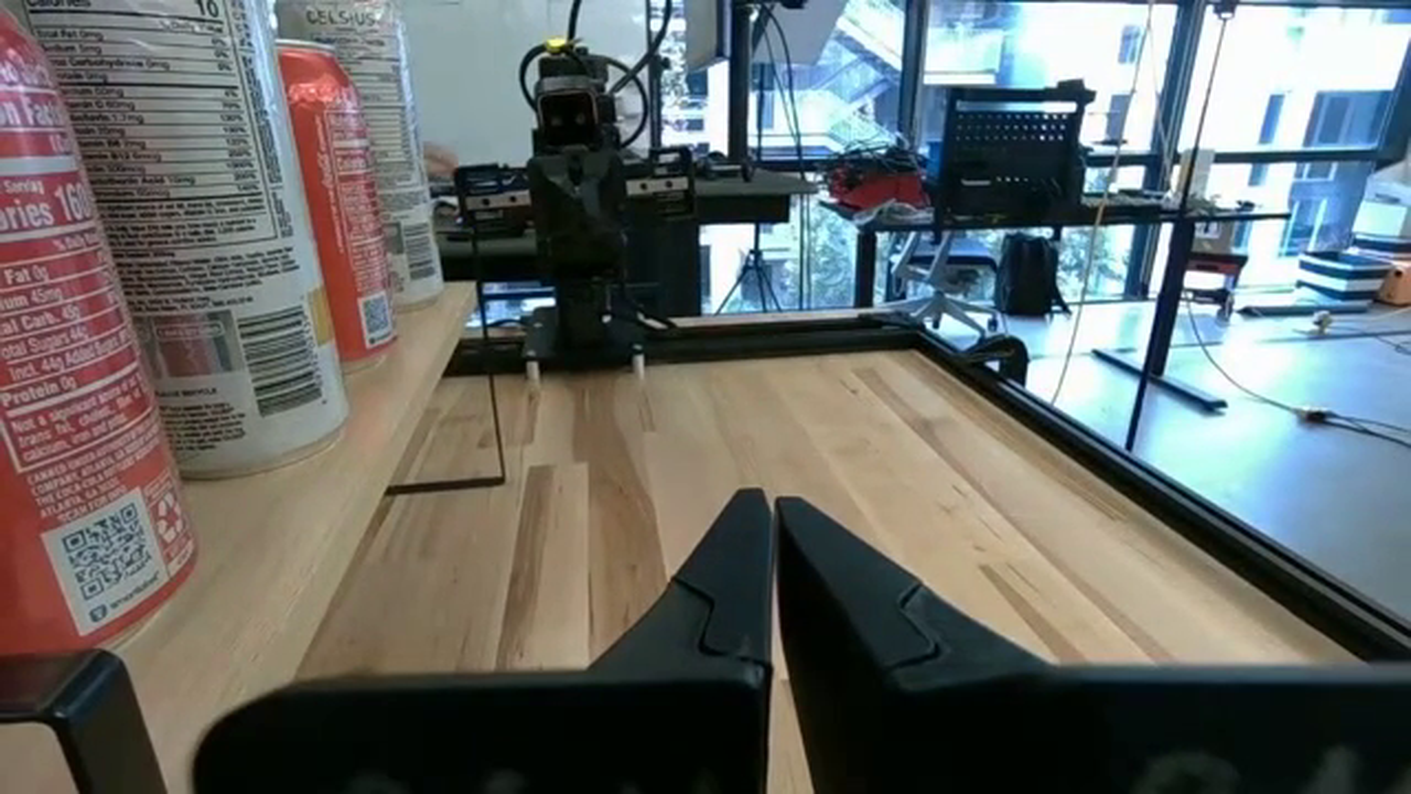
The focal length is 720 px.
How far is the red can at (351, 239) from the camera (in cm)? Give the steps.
Physical size ~ 11.9 cm
Edge pixels: (312, 42), (376, 358)
Apparent size = sqrt((376 - 312)**2 + (358 - 42)**2) = 322 px
Depth = focal length * physical size / apparent size = 720 * 11.9 / 322 = 26.6 cm
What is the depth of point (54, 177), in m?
0.117
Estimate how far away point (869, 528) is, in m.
0.457
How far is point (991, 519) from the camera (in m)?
0.465
